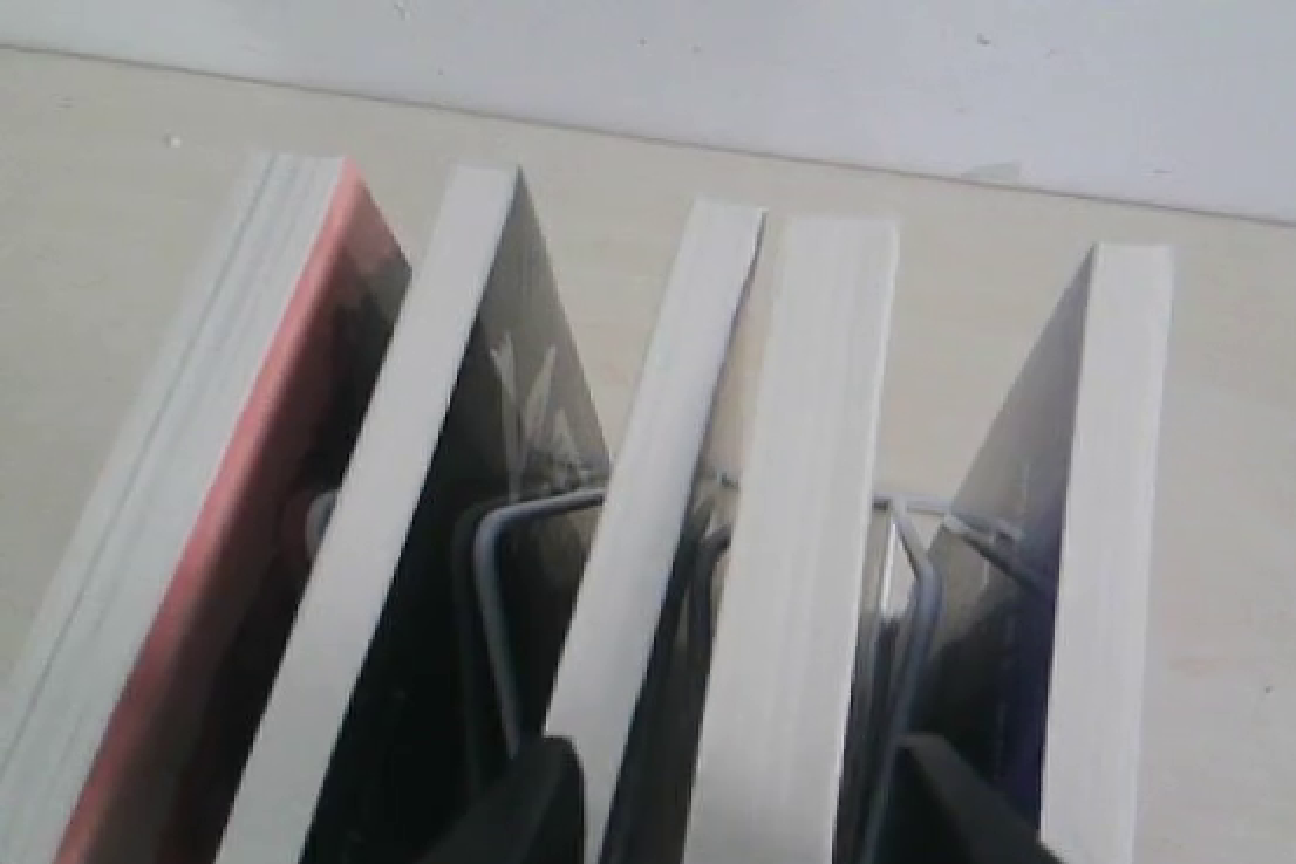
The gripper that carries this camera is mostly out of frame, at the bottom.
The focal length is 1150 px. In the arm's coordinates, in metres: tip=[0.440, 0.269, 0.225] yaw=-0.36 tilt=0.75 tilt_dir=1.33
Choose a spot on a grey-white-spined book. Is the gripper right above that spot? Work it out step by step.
Grey-white-spined book: at (788, 469)
Spot straight below the gripper: (752, 836)
Offset right in the image ≈ 0.004 m
Offset up in the image ≈ 0.049 m
Image right, in the arm's axes = (cos(yaw), sin(yaw)) = (cos(-0.36), sin(-0.36)) = (0.936, -0.352)
Image up, in the arm's axes = (-sin(yaw), cos(yaw)) = (0.352, 0.936)
Move = offset right · image right + offset up · image up = 0.004 · (0.936, -0.352) + 0.049 · (0.352, 0.936) = (0.021, 0.044) m
Goal = tip + move = (0.440, 0.269) + (0.021, 0.044) = (0.461, 0.313) m
Distance to move = √(0.021² + 0.044²) = 0.049 m
Lined up (within 0.02 m)? 0.049 ≥ 0.02, so no
